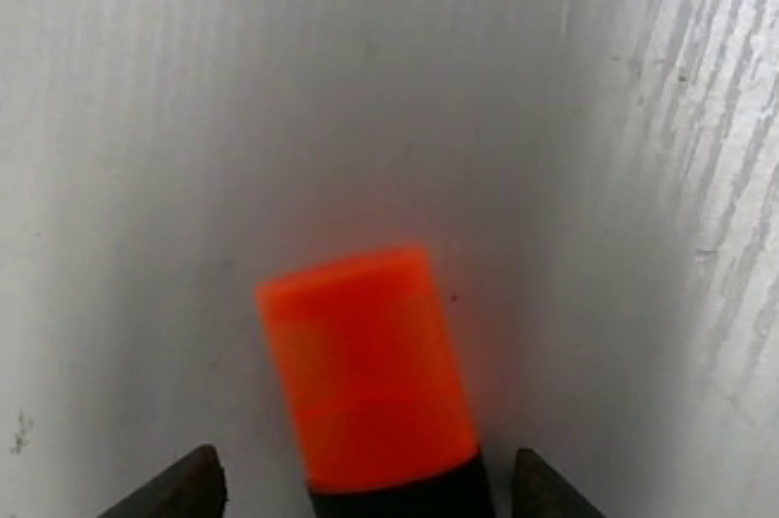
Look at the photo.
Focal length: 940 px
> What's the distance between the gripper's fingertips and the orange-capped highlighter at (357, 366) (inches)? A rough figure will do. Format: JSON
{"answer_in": 1}
